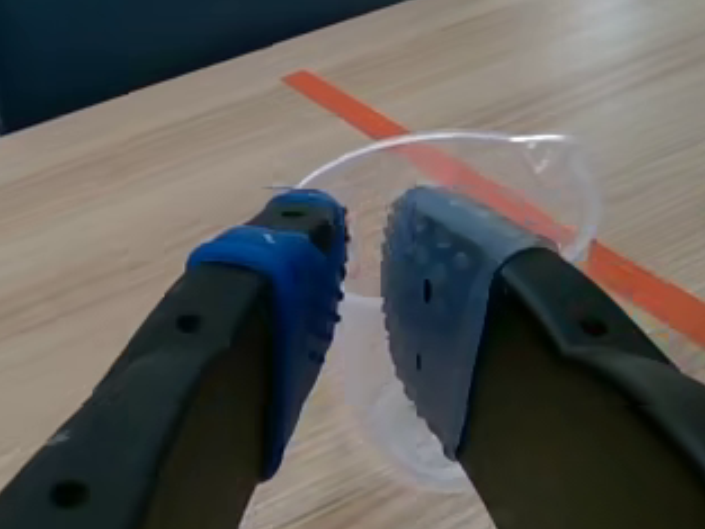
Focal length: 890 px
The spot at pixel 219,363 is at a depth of 106 mm.
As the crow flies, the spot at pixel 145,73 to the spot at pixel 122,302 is 331 mm.
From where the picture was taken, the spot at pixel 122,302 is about 396 mm away.
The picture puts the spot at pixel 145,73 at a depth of 676 mm.
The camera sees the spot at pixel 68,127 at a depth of 576 mm.
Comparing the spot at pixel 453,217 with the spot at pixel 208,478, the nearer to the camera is the spot at pixel 208,478.
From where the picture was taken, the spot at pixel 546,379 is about 111 mm away.
